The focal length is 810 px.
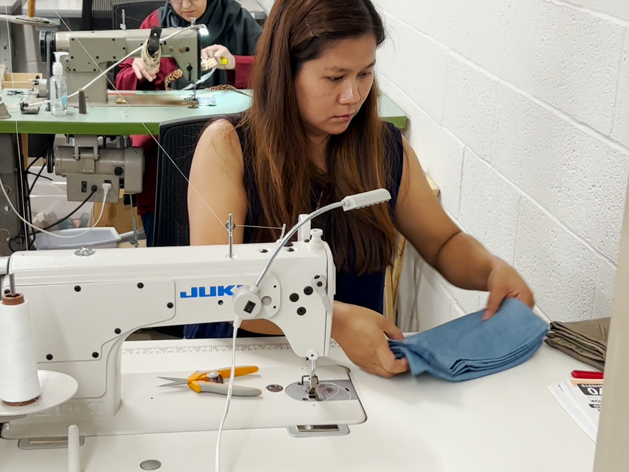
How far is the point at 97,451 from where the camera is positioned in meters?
1.03

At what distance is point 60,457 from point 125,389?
165 millimetres

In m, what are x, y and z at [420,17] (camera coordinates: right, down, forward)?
(0.32, -0.67, 2.48)

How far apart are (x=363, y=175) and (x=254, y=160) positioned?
0.22 metres

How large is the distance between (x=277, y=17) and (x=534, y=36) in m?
0.57

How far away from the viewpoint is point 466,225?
217 centimetres

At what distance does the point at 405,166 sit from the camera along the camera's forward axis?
5.56ft

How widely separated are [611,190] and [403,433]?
634mm

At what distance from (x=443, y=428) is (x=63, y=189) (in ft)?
10.2

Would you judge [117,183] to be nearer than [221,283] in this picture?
No

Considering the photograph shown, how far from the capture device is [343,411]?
44.6 inches

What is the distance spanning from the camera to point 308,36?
1.46 meters

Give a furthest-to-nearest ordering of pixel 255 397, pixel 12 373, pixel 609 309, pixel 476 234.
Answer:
pixel 476 234 → pixel 609 309 → pixel 255 397 → pixel 12 373

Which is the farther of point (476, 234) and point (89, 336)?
point (476, 234)

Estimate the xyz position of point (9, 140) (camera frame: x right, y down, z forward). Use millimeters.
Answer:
(-990, -308, 2595)

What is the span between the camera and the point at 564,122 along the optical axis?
161 cm

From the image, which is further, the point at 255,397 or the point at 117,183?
the point at 117,183

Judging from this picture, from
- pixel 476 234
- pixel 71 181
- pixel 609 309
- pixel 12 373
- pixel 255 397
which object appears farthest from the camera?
pixel 71 181

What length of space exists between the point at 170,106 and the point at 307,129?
1.30m

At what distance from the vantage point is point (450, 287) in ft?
7.57

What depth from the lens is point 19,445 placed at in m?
1.03

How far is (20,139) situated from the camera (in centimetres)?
266

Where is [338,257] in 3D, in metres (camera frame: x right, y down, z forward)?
(0.05, 0.04, 1.59)
